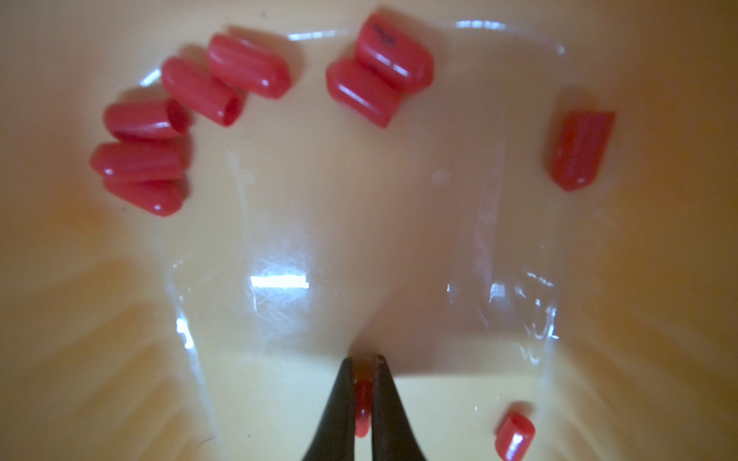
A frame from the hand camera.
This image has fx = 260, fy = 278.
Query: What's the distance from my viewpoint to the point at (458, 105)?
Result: about 6.6 centimeters
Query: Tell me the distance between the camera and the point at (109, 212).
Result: about 7.2 centimeters
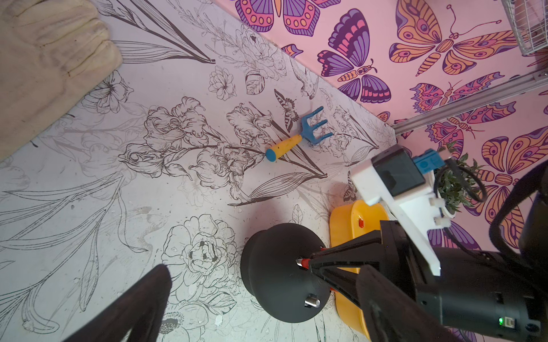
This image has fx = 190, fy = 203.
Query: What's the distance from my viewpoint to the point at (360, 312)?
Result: about 33.6 centimeters
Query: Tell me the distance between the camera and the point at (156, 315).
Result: about 8.3 centimeters
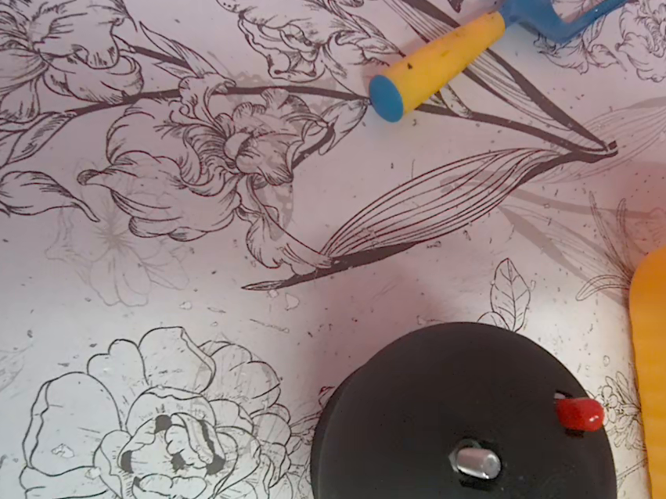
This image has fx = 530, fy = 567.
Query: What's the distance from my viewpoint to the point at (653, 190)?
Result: about 35.8 centimeters
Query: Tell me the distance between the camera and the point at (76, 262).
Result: about 24.2 centimeters
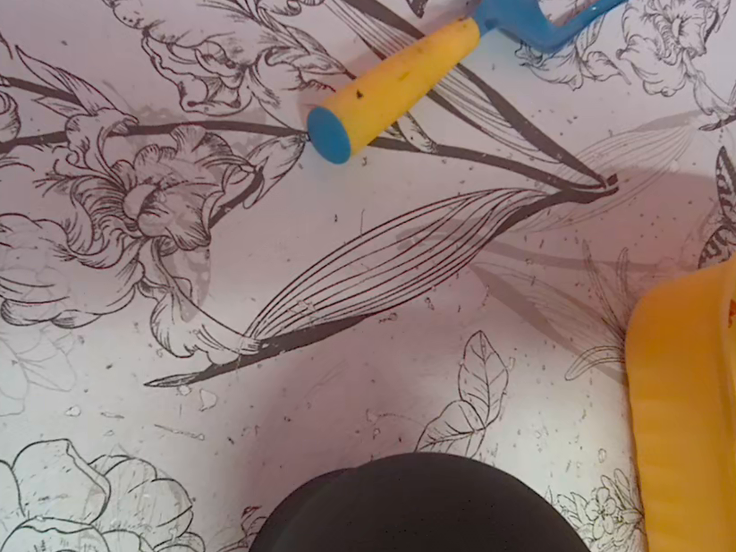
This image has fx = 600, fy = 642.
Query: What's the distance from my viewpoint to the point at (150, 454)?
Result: about 21.7 centimeters
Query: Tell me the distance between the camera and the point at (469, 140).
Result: about 31.0 centimeters
